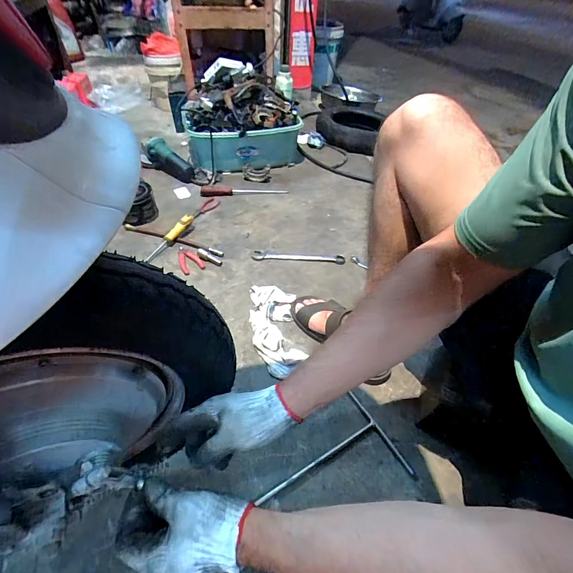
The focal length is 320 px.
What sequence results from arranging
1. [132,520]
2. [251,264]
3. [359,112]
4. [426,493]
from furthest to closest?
[359,112] > [251,264] > [426,493] > [132,520]

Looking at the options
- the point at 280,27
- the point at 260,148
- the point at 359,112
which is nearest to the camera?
the point at 260,148

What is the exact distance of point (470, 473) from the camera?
0.540m

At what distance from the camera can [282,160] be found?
4.348 ft

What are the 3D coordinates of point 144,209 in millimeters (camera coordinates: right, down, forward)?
(-446, -242, 1016)

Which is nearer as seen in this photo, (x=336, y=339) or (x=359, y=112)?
(x=336, y=339)

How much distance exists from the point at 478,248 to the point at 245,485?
1.590ft

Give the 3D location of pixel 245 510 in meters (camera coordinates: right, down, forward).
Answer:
(-0.039, 0.215, 0.311)

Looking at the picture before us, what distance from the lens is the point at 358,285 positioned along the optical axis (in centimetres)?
84.3

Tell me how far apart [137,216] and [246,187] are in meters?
0.398

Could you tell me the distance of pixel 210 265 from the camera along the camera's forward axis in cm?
88.2

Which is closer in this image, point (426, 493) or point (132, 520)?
point (132, 520)

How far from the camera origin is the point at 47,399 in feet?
0.944

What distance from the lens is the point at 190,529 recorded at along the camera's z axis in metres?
0.294

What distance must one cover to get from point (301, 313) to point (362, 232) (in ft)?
1.428

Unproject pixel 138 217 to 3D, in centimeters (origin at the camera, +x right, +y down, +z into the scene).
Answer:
(-46.5, -21.7, 101.5)

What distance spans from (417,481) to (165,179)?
1.217 metres

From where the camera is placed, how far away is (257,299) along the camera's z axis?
31.07 inches

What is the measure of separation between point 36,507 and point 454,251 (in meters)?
0.446

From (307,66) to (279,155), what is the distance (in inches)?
42.07

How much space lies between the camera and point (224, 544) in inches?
11.41

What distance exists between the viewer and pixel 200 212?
3.543 ft

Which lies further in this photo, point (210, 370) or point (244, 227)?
point (244, 227)
